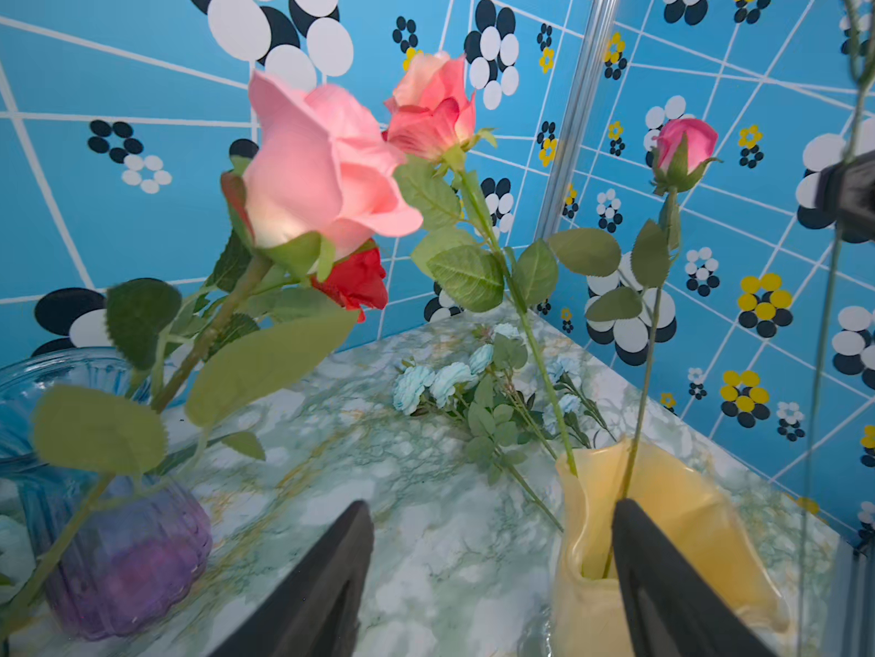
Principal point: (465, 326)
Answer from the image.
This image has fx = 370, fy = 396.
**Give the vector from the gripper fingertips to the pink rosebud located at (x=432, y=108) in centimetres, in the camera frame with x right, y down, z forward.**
(-3.2, -16.6, 13.1)

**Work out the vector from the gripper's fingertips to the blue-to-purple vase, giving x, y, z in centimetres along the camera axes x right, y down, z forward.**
(-29.0, 14.7, 20.5)

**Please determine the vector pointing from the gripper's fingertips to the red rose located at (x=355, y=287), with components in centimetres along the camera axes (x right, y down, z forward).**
(-9.5, -6.6, 17.5)

